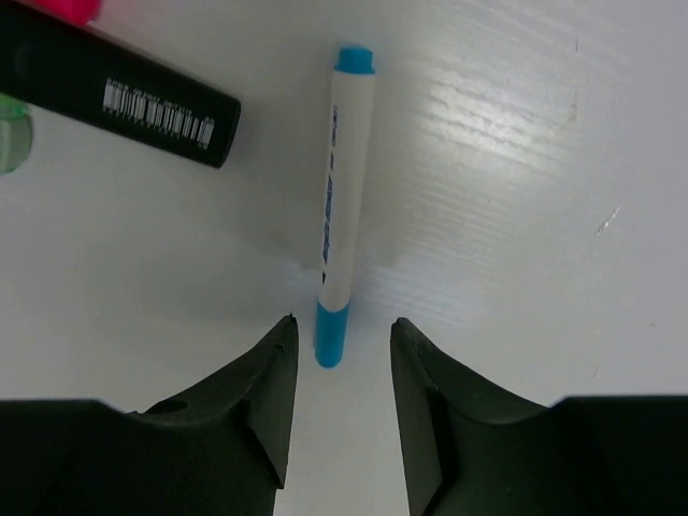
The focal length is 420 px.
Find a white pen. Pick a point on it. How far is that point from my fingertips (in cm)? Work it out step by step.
Where the fingertips would meet: at (343, 324), depth ≈ 14.9 cm
White pen: at (342, 204), depth ≈ 14.9 cm
Forward = object depth − fingertip depth = 14.9 − 14.9 = 0.0 cm
Right of the fingertips ≈ -0.1 cm
Down from the fingertips ≈ -4.2 cm
Distance = √(forward² + right² + down²) = √(0.0² + (-0.1)² + (-4.2)²) = 4.2 cm
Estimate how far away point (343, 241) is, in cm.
15.7
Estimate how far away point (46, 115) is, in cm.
14.0
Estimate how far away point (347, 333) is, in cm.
18.2
